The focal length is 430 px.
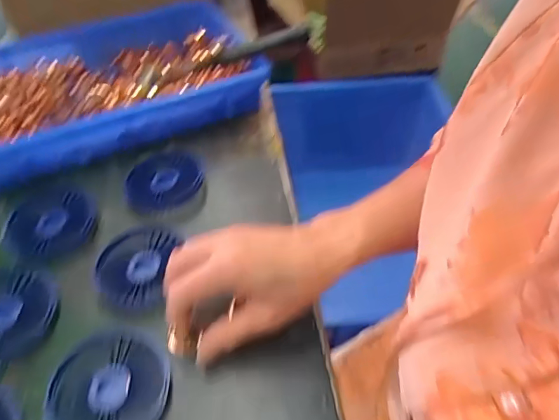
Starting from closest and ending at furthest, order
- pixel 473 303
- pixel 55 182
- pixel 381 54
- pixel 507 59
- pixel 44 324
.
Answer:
pixel 473 303
pixel 507 59
pixel 44 324
pixel 55 182
pixel 381 54

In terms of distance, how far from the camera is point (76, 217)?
0.437m

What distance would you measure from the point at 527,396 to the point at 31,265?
400 millimetres

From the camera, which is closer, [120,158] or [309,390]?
[309,390]

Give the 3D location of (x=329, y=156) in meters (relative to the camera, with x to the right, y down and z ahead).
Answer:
(0.116, -0.125, 1.005)

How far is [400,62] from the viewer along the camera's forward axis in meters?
0.934

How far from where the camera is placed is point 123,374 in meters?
0.329

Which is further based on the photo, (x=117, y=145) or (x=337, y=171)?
(x=337, y=171)

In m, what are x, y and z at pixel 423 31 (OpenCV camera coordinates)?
(0.314, -0.389, 0.946)

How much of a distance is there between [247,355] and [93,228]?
0.214m

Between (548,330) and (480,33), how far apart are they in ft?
3.137

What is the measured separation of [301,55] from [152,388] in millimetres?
750

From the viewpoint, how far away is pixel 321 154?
39.26 inches

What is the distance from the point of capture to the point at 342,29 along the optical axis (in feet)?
2.808

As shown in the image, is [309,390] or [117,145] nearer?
[309,390]

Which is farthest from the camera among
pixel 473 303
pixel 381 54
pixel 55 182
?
pixel 381 54

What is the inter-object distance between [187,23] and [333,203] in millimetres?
611

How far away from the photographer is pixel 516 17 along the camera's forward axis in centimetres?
24.3

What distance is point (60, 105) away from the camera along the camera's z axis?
57.1cm

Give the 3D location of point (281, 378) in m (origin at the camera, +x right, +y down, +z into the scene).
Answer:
(0.001, 0.129, 0.330)

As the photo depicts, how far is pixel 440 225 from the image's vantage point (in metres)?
0.256

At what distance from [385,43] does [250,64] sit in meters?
0.510

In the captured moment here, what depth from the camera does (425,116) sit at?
103.7cm
